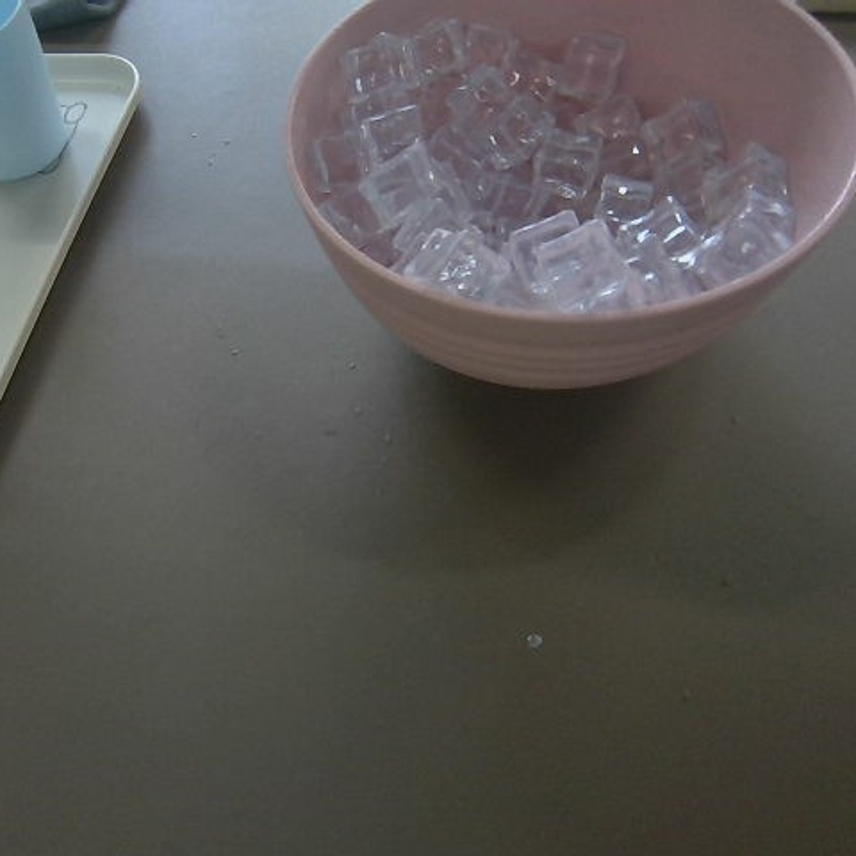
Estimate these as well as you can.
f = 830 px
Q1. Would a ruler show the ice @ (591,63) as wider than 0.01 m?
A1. Yes

